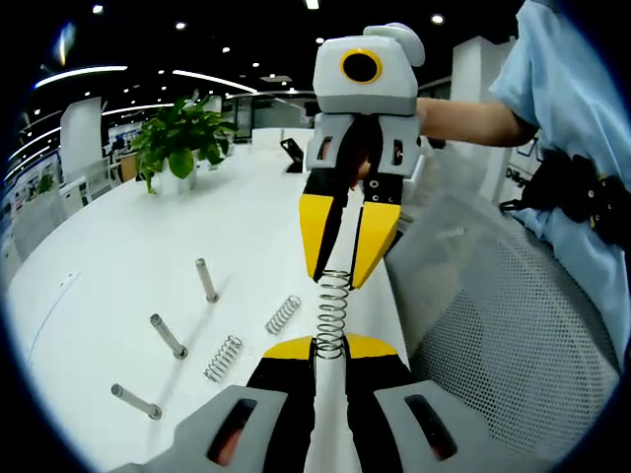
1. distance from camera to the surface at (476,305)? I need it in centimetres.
18.5 cm
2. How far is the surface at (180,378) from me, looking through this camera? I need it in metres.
0.131 m
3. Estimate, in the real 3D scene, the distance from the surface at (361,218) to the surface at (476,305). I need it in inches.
7.6 in
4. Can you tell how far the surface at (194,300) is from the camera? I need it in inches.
8.7 in
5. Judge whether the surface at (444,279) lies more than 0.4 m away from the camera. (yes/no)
no
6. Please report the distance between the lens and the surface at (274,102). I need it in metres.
4.943 m
